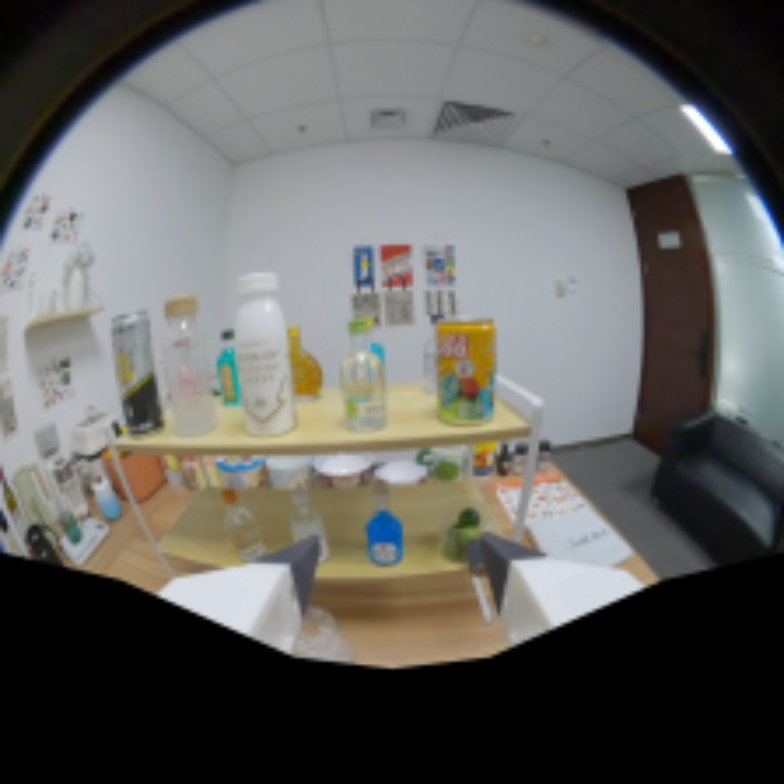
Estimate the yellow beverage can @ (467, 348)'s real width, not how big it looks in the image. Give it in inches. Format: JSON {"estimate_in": 1.9}
